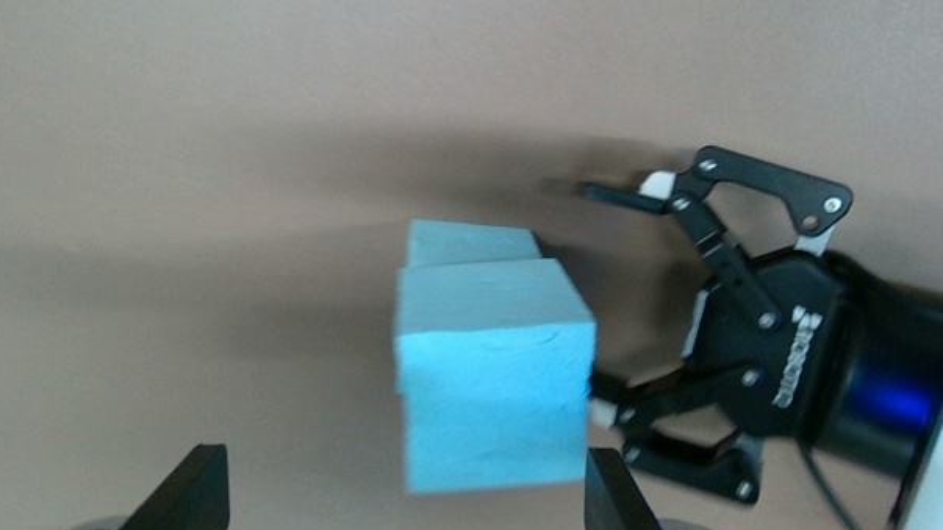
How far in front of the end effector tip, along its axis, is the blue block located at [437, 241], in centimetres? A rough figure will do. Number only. 12
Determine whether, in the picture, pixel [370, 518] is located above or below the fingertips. Below
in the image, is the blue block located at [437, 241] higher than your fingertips Yes
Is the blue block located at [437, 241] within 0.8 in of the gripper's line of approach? No
